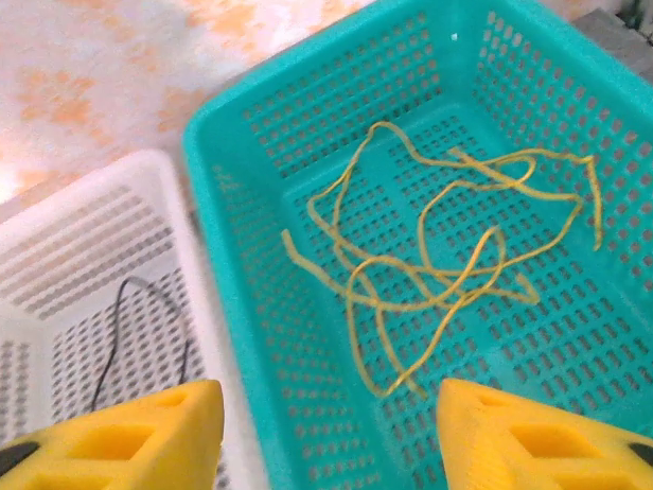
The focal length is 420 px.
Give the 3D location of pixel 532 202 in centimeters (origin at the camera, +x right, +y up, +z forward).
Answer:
(15.8, 3.3, 31.4)

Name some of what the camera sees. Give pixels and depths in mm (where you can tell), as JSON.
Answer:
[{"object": "yellow cable", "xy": [444, 273]}, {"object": "teal basket", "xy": [229, 310], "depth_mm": 239}]

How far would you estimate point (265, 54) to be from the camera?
328mm

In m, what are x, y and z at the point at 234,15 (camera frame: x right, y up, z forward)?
(-0.066, 0.166, 0.297)

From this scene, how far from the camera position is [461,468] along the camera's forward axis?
7.8cm

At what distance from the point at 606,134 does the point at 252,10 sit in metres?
0.25

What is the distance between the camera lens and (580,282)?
280mm

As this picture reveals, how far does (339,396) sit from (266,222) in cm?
14.8

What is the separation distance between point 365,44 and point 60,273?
1.099 feet

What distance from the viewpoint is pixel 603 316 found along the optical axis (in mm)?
267

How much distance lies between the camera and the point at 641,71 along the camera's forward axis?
1.117 feet

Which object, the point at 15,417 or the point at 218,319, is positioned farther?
the point at 15,417

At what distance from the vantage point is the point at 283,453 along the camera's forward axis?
19.5cm

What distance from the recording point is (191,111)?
1.139 feet

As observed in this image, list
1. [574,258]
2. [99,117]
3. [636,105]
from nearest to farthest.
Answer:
[636,105] < [574,258] < [99,117]

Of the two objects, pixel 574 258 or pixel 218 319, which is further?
pixel 574 258

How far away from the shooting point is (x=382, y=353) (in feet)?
0.99

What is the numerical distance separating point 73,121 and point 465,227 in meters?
0.32
